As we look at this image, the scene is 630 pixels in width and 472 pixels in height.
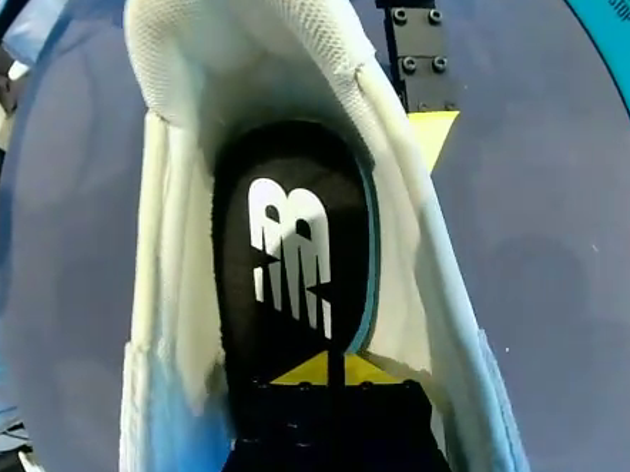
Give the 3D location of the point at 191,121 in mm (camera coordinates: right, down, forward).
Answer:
(-33, -30, 71)

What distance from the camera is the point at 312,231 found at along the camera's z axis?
0.346 feet

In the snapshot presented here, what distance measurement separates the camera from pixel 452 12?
0.153m

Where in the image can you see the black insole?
[291, 250]

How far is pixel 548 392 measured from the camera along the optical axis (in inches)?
4.62

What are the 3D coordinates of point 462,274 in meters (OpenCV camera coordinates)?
(0.072, 0.019, 0.134)

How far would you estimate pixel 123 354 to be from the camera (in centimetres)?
15.2

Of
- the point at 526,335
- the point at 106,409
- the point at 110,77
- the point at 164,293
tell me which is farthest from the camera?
the point at 110,77

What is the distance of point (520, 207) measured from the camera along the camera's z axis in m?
0.133

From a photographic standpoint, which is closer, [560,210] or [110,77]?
[560,210]

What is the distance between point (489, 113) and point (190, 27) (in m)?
0.160

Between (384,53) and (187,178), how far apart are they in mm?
144

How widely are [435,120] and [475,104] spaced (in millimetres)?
75

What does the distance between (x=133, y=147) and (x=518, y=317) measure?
25.2 cm

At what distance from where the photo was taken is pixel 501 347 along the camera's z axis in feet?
0.414

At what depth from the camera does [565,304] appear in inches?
4.84

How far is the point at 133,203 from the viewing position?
0.531 ft

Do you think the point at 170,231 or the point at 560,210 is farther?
the point at 560,210
